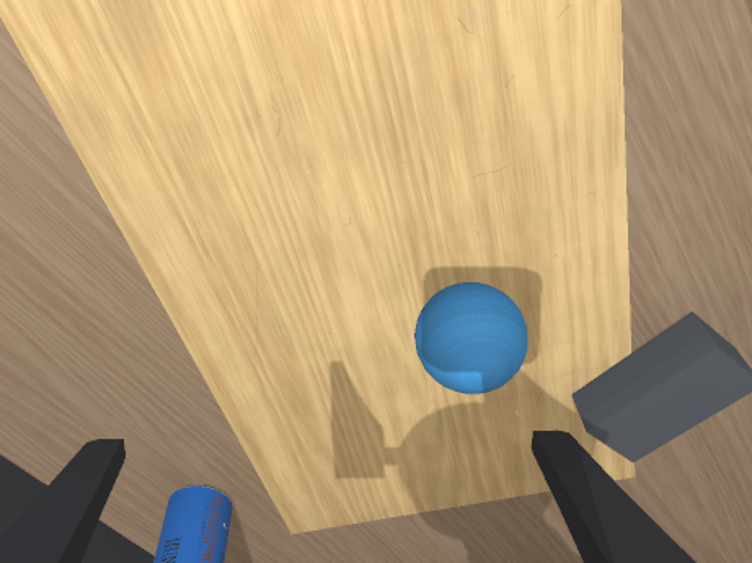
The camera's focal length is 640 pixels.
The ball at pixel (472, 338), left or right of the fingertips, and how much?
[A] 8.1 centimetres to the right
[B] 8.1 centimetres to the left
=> A
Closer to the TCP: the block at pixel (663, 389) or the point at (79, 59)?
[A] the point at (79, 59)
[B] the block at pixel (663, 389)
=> A
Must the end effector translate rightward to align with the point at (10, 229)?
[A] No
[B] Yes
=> A
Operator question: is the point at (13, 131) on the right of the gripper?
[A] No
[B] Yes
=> A
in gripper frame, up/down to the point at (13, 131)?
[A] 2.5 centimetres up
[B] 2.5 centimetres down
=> A
